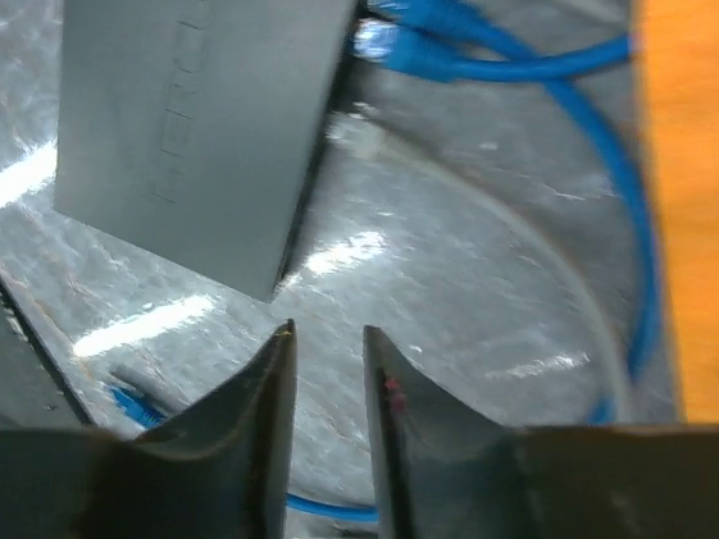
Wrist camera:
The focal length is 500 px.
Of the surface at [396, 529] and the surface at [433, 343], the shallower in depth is the surface at [396, 529].
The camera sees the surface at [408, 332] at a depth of 21.2 centimetres.
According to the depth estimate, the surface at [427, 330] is 20.9 centimetres from the camera.
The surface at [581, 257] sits 18.4 centimetres from the camera.
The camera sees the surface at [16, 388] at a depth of 28.4 centimetres.
